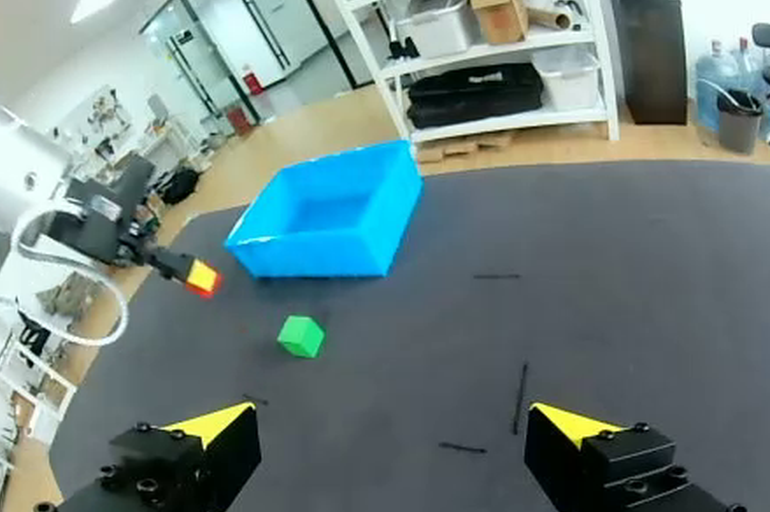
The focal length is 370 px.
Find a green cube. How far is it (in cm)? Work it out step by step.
Location: (299, 334)
Opposite edges: (281, 326), (322, 346)
Apparent size = √((322 - 281)² + (346 - 326)²) = 46 px
Actual size ≈ 4.7 cm
Distance = focal length · actual size / apparent size = 370 · 4.7 / 46 = 37.8 cm
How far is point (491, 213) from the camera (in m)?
0.407
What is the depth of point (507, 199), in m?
0.414
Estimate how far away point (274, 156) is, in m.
2.931
